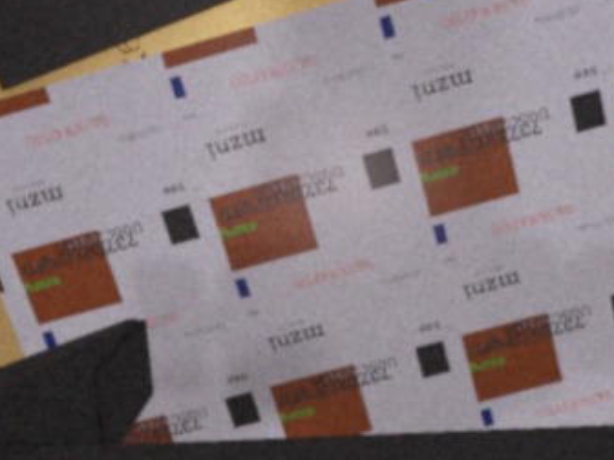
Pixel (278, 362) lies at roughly 18.0 centimeters from the camera.
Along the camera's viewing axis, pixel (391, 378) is 17.9 centimeters out.
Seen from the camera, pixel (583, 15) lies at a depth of 15.4 centimeters.
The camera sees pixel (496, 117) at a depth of 16.1 centimeters.
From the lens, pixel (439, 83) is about 16.0 centimeters away.
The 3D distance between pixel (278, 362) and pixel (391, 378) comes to 3.6 centimeters.
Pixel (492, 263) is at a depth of 17.0 centimeters.
